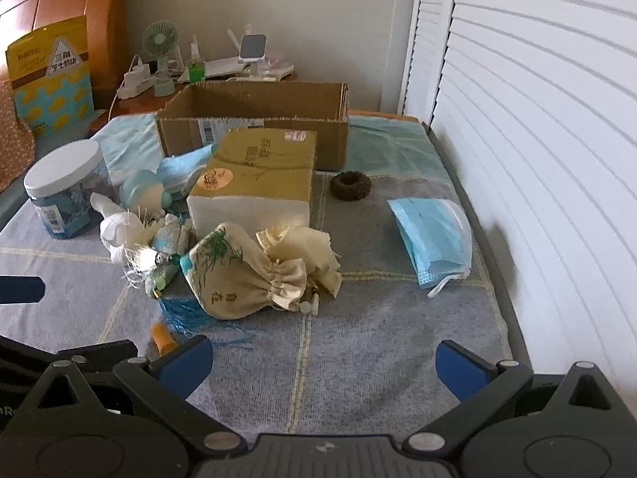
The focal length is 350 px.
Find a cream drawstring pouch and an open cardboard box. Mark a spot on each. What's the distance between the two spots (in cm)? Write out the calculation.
Cream drawstring pouch: pixel (240, 277), depth ≈ 23.3 cm
Open cardboard box: pixel (254, 123), depth ≈ 35.0 cm
Offset across the image ≈ 16.1 cm
Depth offset = 35.0 - 23.3 = 11.7 cm
Straight-line distance = sqrt(offset across the image^2 + depth offset^2) = sqrt(16.1^2 + 11.7^2) = 19.9 cm
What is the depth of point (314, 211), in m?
0.333
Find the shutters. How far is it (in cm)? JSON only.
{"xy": [566, 143], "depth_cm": 19.9}
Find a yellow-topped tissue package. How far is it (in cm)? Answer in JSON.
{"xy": [256, 178], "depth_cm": 26.4}
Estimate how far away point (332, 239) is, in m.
0.305
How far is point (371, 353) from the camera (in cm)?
22.6
